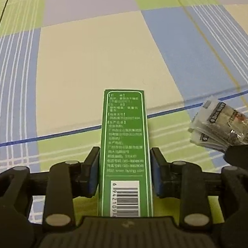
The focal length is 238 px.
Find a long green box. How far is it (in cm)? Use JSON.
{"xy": [125, 134], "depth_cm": 14.7}
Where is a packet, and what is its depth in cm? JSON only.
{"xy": [222, 125], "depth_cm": 19.1}
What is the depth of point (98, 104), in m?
0.23
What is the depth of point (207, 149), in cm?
20.4
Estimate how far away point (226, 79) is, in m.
0.26
